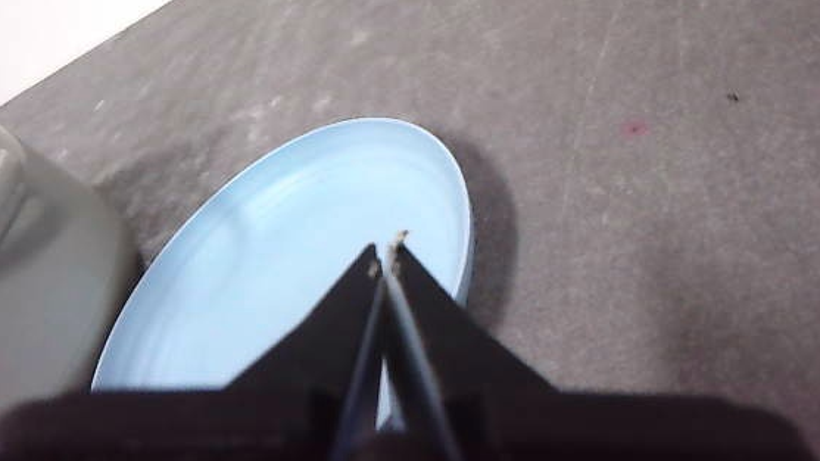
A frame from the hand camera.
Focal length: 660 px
how far is the hand from the blue plate at (273, 254) at the finger tips
(Unit: centimetres)
Answer:
Approximately 22.2 cm.
